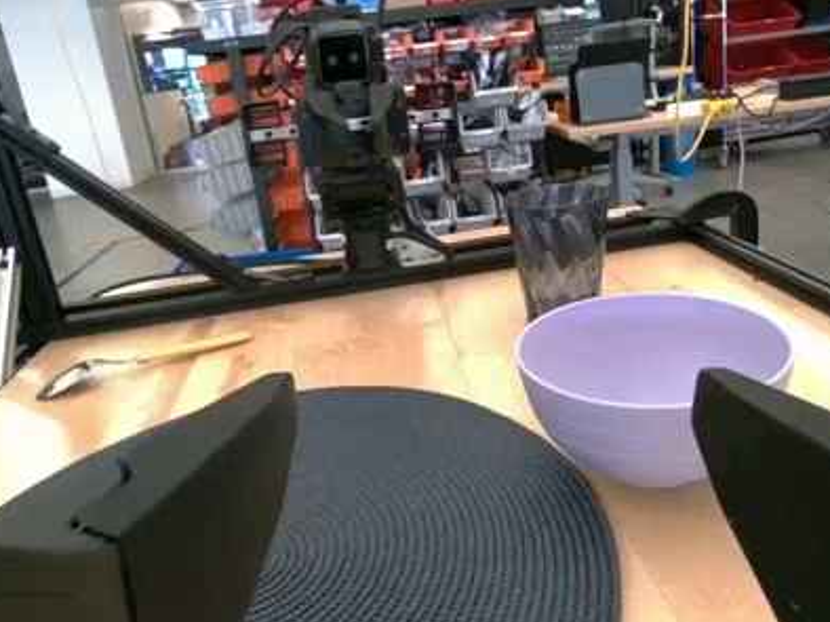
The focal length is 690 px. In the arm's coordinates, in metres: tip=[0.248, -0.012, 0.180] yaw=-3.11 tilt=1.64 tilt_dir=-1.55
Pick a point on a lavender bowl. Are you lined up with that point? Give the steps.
Lavender bowl: pixel (618, 351)
Going straight down, the gripper lands: below the image
Gap right in the image ≈ 0.096 m
Gap up in the image ≈ 0.315 m
Image right, in the arm's axes = (cos(yaw), sin(yaw)) = (cos(-3.11), sin(-3.11)) = (-1.000, -0.032)
Image up, in the arm's axes = (-sin(yaw), cos(yaw)) = (0.032, -1.000)
Move = gap right · image right + gap up · image up = 0.096 · (-1.000, -0.032) + 0.315 · (0.032, -1.000) = (-0.086, -0.318) m
New position = tip + move = (0.248, -0.012) + (-0.086, -0.318) = (0.162, -0.330) m
Length of the move = √((-0.086)² + (-0.318)²) = 0.329 m
Lined up (within 0.02 m)? 0.329 ≥ 0.02, so no
